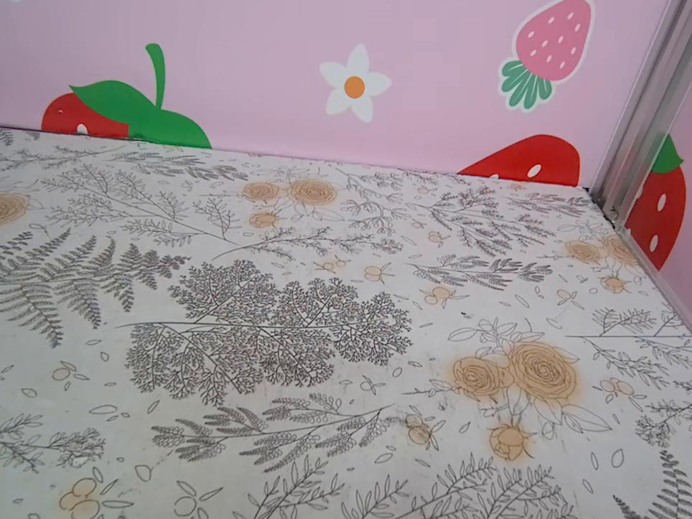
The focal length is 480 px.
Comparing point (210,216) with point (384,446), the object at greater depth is point (210,216).
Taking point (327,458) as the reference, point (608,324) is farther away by 88 millimetres.
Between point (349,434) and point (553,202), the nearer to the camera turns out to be point (349,434).
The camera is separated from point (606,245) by 382 millimetres.
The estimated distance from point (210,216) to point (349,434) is 195 millimetres.
